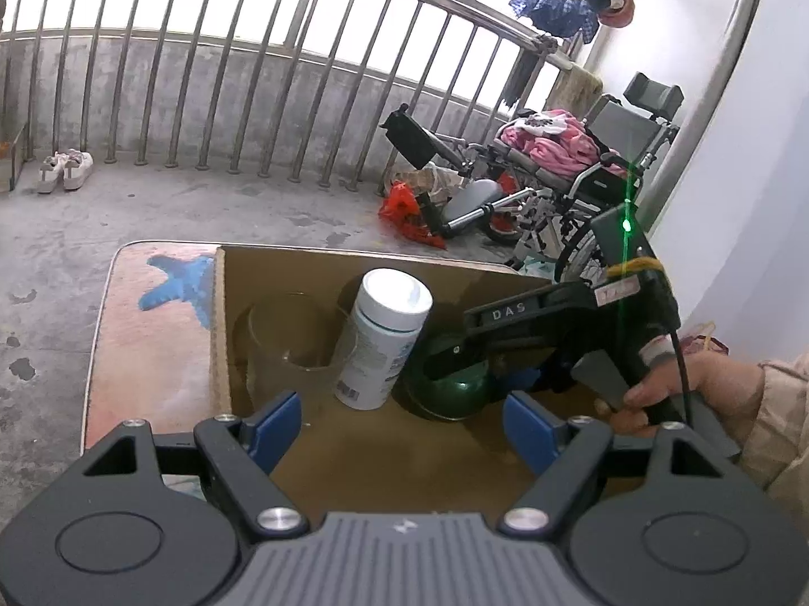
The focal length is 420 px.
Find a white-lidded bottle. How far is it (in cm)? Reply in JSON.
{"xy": [392, 308], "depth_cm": 26.8}
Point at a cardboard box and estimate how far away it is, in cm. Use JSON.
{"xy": [385, 460], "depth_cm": 29.1}
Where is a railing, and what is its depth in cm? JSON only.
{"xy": [186, 83], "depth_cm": 139.2}
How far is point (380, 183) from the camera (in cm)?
202.4
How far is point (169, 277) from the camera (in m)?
0.37
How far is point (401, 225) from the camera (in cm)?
177.8
